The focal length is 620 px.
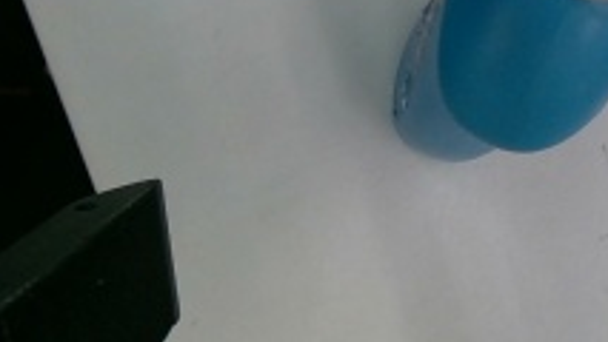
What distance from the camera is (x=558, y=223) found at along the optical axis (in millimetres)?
291

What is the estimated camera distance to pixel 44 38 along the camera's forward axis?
30.7 cm

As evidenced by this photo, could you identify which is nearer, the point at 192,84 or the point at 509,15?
the point at 509,15

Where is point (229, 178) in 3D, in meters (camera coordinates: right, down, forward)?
(-0.033, 0.003, 0.302)

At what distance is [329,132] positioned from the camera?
0.981ft

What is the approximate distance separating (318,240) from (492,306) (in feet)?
0.30

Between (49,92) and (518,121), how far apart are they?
0.31 metres

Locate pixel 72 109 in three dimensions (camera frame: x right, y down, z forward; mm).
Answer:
(-103, -28, 306)

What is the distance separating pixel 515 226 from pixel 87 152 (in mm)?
205

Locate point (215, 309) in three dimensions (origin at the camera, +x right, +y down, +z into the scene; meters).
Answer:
(-0.040, 0.065, 0.302)

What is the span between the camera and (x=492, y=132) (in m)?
0.15

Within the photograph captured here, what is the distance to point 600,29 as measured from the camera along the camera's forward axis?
12.5 cm

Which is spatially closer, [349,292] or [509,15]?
[509,15]

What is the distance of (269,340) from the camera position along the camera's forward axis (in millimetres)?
300

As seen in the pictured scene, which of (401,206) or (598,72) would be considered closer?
(598,72)

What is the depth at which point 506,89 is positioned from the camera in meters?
0.14

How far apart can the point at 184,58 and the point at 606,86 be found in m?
0.21

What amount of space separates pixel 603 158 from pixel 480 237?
7.4 cm

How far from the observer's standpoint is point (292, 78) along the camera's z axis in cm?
30.0

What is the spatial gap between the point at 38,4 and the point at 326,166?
15.0cm

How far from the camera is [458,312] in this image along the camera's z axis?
29.4 cm
